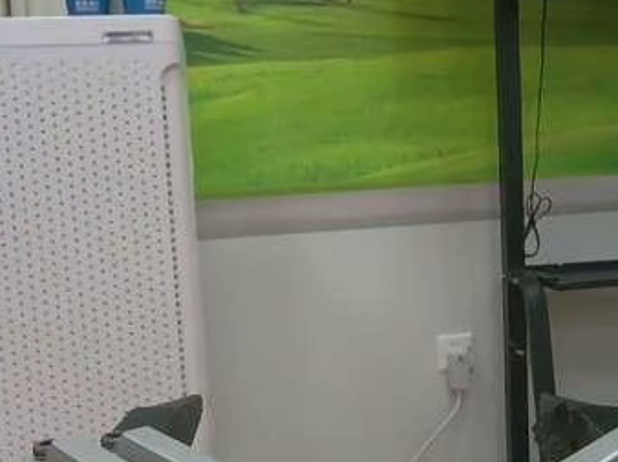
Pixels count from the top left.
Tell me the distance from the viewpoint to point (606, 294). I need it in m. 1.65
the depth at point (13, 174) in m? 1.04
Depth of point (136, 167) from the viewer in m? 1.06
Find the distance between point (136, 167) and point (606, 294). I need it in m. 1.14
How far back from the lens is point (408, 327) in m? 1.62
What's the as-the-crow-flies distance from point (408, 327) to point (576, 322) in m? 0.41
